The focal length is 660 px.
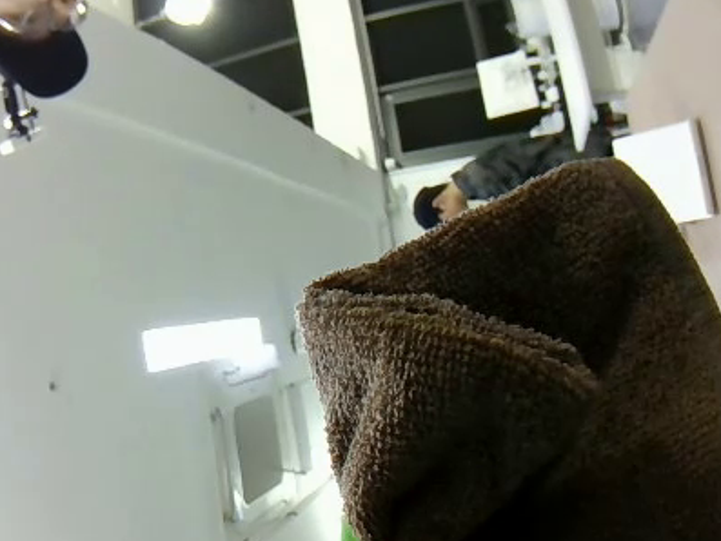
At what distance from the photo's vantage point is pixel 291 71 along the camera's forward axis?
5859mm

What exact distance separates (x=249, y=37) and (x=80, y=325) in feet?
14.307

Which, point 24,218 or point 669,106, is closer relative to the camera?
point 669,106

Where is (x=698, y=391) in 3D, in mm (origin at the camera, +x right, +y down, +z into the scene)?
(70, 22, 122)

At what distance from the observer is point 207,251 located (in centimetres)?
314.6

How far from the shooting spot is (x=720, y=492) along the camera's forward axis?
4.69 inches

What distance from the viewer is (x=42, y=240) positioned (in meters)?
2.095

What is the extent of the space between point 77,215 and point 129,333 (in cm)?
51.6

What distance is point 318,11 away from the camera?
230.55 inches

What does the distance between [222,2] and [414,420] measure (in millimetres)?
6420

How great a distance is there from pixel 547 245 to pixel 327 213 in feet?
15.549

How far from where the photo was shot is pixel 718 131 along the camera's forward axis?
0.586 metres

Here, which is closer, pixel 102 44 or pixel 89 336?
pixel 89 336

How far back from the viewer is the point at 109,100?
2.566 m

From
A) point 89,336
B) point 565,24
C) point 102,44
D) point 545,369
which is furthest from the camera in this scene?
point 102,44

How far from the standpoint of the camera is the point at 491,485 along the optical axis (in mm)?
114

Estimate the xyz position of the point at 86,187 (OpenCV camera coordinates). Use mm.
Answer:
(-1026, -334, 2355)

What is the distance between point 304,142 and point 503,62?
1785 mm

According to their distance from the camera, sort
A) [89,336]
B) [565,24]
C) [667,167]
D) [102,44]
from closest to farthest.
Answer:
[667,167]
[565,24]
[89,336]
[102,44]

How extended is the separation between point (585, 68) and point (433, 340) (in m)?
1.891

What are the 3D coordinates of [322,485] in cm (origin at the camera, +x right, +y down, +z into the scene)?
(-21.5, 130.9, 389.2)

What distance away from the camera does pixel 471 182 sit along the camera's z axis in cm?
269.8
